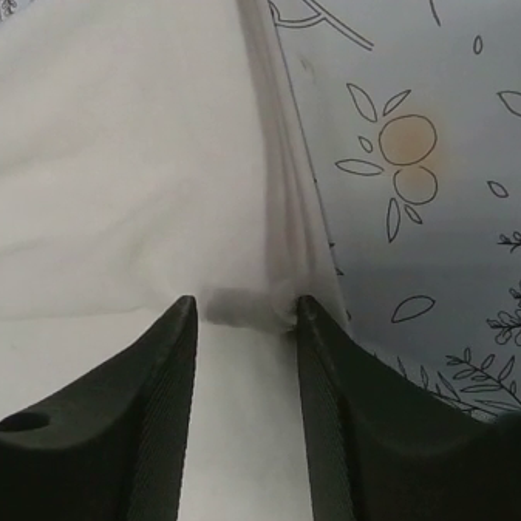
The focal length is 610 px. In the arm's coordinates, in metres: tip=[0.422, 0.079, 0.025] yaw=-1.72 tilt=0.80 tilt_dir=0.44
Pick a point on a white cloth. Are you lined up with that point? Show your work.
White cloth: pixel (98, 164)
Going straight down, the gripper lands at: (263, 299)
Gap right in the image ≈ -0.053 m
Gap up in the image ≈ 0.031 m
Image right, in the arm's axes = (cos(yaw), sin(yaw)) = (cos(-1.72), sin(-1.72)) = (-0.149, -0.989)
Image up, in the arm's axes = (-sin(yaw), cos(yaw)) = (0.989, -0.149)
Move = gap right * image right + gap up * image up = -0.053 * (-0.149, -0.989) + 0.031 * (0.989, -0.149) = (0.039, 0.048) m
New position = tip + move = (0.422, 0.079) + (0.039, 0.048) = (0.461, 0.127) m
Distance to move = sqrt(0.039^2 + 0.048^2) = 0.062 m
Lined up (within 0.02 m)? 0.062 >= 0.02, so no
